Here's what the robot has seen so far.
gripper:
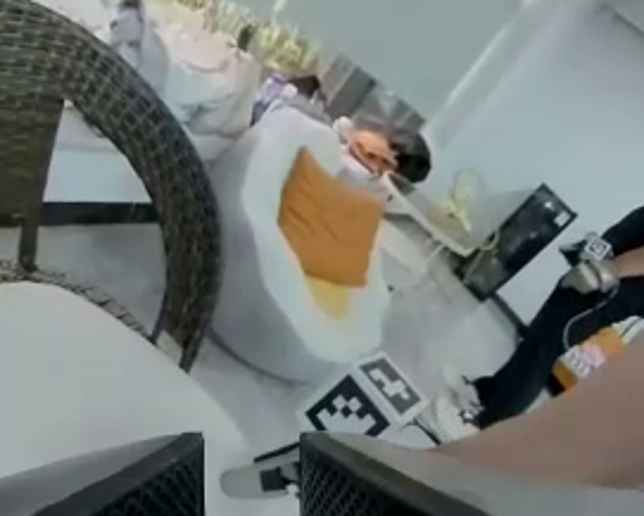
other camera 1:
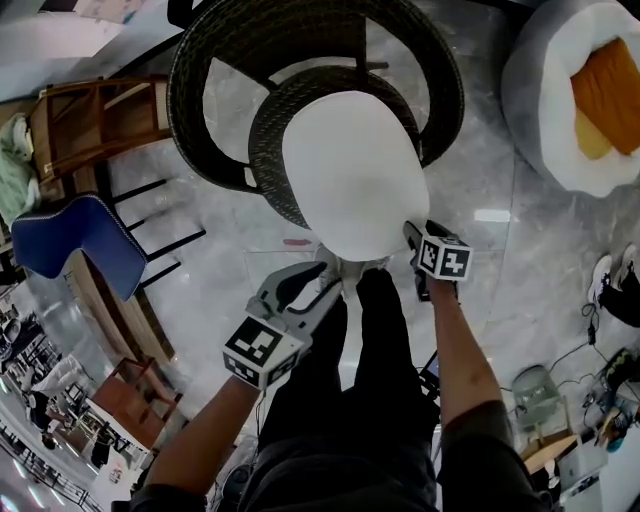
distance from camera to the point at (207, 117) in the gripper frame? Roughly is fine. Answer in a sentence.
I'd say 92 cm.

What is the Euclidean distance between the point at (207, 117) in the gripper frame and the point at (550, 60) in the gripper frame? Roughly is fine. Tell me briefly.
Estimated: 286 cm.

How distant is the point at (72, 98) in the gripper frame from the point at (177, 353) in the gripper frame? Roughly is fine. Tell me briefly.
Close to 33 cm.

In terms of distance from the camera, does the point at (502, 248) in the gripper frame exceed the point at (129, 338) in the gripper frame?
Yes.

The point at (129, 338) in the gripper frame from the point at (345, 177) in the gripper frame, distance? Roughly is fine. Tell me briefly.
roughly 125 cm

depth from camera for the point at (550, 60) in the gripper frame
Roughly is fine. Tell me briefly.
Somewhere near 248 cm.

